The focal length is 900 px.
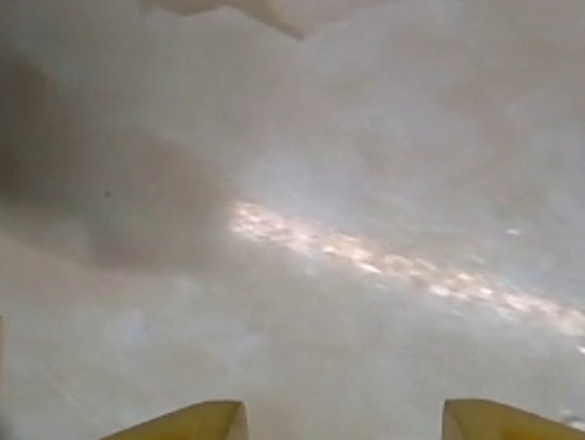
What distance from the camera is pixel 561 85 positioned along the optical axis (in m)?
0.168

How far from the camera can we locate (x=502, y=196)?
181 millimetres

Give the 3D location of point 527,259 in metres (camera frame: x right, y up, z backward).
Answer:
(0.049, -0.008, -0.185)

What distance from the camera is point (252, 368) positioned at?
0.721 ft

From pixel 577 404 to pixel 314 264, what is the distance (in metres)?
0.064

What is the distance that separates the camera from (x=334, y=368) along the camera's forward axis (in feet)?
0.695

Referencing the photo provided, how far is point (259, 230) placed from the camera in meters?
0.204

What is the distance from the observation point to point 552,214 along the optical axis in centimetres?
17.9

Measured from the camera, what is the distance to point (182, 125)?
7.85 inches

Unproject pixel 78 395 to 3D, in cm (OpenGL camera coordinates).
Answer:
(-5.5, -4.5, -24.2)

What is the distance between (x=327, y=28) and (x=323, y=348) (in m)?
0.075

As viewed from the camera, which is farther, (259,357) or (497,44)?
(259,357)

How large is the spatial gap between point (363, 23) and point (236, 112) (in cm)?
3.5

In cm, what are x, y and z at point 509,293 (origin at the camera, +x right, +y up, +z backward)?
(4.6, -1.5, -19.0)

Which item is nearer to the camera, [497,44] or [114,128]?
[497,44]

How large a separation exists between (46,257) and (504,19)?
127 mm

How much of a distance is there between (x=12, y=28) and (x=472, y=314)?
122mm

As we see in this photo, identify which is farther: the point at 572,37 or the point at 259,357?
the point at 259,357

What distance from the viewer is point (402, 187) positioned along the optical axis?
188 millimetres

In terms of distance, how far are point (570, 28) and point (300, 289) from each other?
0.275 feet

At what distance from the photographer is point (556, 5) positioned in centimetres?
16.2
